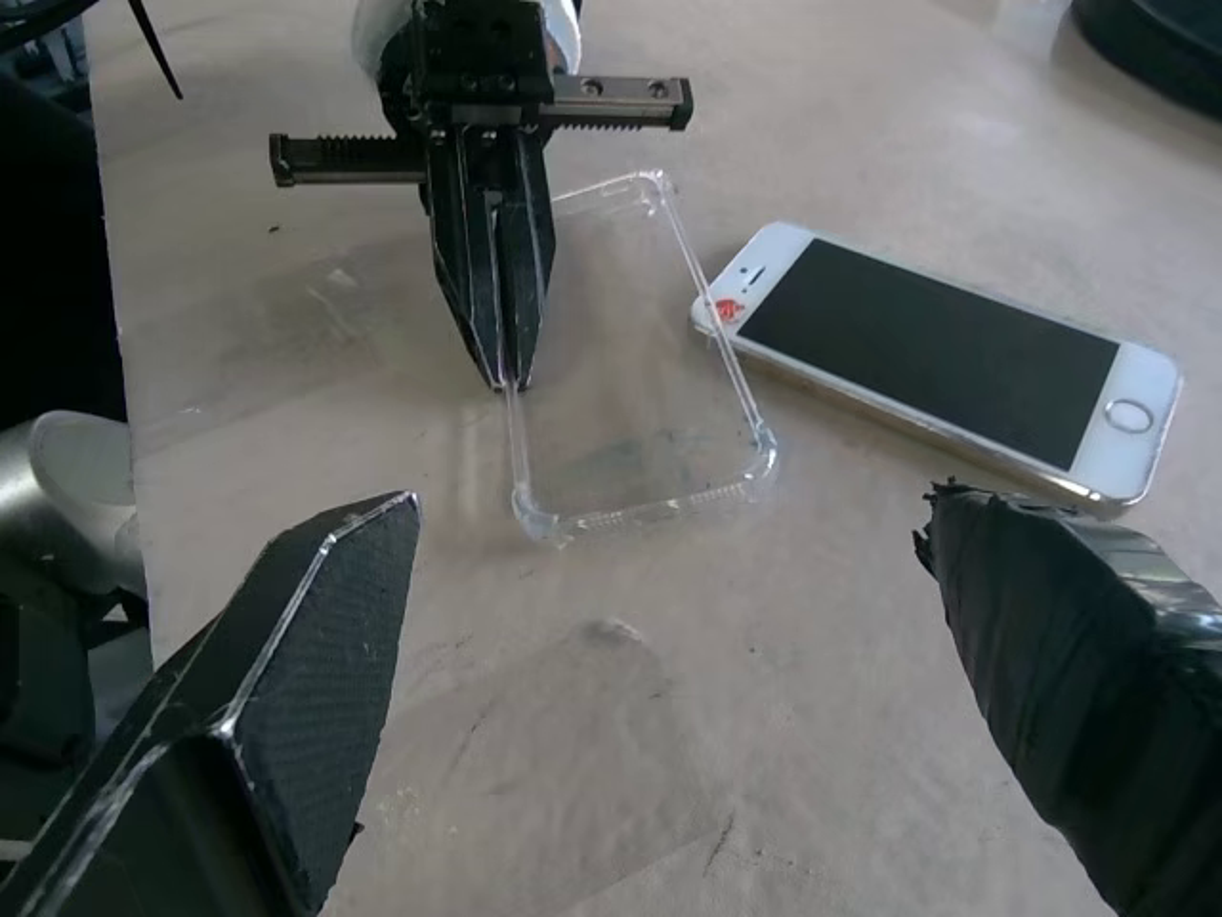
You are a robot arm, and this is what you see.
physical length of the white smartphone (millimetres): 124
